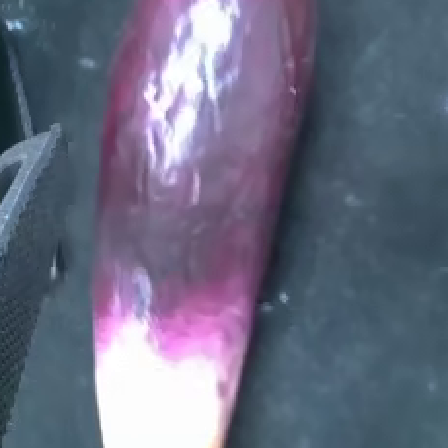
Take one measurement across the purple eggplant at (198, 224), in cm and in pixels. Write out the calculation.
True size ≈ 4.0 cm
Endpoints: (97, 204), (271, 239)
Size in pixels = √((271 − 97)² + (239 − 204)²) = 177 px
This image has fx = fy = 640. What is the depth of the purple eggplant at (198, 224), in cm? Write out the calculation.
Depth = focal length × true size ÷ size in pixels = 640 × 4.0 ÷ 177 = 14.5 cm
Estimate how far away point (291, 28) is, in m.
0.138
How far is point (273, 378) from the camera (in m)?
0.173
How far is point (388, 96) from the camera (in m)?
0.169
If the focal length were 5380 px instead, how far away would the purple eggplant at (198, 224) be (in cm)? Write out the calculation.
Depth = focal length × true size ÷ size in pixels = 5380 × 4.0 ÷ 177 = 121.6 cm
